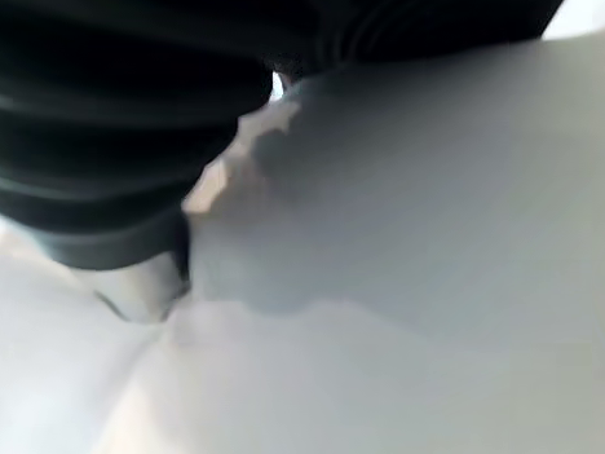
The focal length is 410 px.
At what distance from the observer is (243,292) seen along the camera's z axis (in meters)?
0.100

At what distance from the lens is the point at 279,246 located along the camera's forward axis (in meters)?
0.100

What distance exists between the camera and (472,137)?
97 millimetres

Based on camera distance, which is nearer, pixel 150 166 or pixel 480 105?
pixel 150 166

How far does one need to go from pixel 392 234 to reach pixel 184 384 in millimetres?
62

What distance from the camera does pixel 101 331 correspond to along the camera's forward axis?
0.122m

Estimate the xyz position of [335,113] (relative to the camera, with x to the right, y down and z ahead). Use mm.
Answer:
(8, -28, 102)

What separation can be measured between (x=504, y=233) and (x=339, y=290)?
0.040 m

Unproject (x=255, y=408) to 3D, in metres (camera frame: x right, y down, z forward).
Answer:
(-0.011, 0.041, 0.090)

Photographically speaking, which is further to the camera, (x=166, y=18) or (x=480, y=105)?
(x=480, y=105)

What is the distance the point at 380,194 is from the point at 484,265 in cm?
2.8

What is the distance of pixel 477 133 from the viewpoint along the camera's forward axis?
3.81 inches

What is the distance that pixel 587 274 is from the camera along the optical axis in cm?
8.9

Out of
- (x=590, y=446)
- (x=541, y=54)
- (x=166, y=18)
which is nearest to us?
(x=166, y=18)

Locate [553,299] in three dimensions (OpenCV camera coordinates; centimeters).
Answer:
(5.6, 1.6, 8.7)

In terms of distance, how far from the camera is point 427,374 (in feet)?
0.272

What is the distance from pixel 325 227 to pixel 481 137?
0.140 ft

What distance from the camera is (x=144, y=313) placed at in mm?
107

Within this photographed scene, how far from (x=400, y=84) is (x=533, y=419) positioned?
8.1cm

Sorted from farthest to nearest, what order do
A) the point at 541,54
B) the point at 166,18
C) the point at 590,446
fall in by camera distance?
the point at 541,54 > the point at 590,446 > the point at 166,18

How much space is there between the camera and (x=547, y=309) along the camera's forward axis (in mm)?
86

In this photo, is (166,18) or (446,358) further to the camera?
(446,358)
